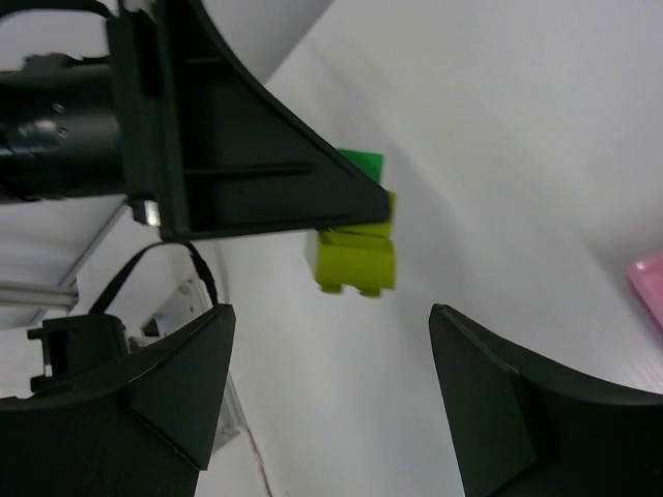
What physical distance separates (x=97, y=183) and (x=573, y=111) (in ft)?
1.011

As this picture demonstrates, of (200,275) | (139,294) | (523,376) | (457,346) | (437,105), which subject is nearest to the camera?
(523,376)

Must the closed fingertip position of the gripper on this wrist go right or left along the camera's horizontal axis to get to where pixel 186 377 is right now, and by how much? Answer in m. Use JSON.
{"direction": "left", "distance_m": 0.035}

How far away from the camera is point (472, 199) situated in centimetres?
32.6

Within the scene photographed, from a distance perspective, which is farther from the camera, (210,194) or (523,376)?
(210,194)

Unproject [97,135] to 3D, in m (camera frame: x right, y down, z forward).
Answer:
(-0.096, -0.047, 0.161)

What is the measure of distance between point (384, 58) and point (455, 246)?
210mm

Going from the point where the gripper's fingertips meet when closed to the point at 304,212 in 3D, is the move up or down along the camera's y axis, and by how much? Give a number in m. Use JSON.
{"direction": "up", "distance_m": 0.038}

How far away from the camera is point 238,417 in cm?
42.6

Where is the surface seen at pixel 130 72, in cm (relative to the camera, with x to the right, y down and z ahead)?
(-7.6, -6.6, 14.6)

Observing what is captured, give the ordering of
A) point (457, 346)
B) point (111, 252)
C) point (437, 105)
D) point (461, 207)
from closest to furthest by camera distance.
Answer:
point (457, 346) < point (461, 207) < point (437, 105) < point (111, 252)

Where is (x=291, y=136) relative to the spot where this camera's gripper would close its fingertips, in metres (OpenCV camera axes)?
(-0.015, -0.066, 0.007)

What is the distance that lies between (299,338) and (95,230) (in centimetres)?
51.6

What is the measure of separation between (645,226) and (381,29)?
30.4 centimetres

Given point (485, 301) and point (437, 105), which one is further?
point (437, 105)

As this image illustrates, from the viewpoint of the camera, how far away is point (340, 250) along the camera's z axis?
0.536 ft

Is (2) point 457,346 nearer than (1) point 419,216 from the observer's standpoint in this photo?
Yes

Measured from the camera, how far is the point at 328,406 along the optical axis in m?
0.369

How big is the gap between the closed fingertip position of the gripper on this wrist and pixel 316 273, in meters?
0.022

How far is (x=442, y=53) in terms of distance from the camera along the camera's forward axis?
0.366m

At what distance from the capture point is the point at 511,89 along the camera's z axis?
0.324m

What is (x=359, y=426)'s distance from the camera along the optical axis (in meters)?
0.347

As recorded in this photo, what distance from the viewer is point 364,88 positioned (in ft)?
1.355

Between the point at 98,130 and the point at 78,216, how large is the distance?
621mm

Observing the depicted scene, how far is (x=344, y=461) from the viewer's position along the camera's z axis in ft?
1.148

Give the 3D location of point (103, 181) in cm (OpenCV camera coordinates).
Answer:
(-10.1, -3.1, 17.4)

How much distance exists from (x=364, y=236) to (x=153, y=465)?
0.364 ft
